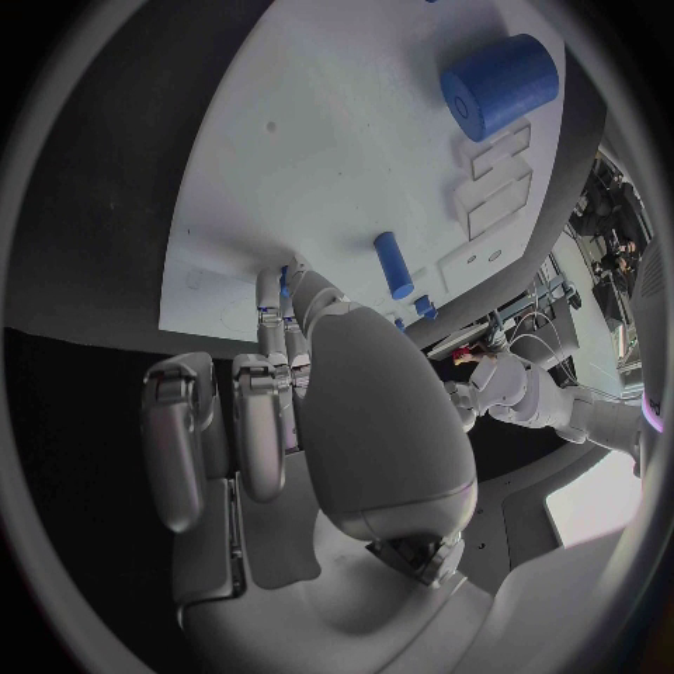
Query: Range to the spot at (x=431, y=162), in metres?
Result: roughly 0.091m
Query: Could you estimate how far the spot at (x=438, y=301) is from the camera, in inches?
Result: roughly 11.5in
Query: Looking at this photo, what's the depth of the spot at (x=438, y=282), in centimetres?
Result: roughly 23.0cm
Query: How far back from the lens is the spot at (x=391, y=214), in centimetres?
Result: roughly 11.6cm
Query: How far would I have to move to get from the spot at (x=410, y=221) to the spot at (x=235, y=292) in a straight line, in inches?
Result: roughly 5.8in
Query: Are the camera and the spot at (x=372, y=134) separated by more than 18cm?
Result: no
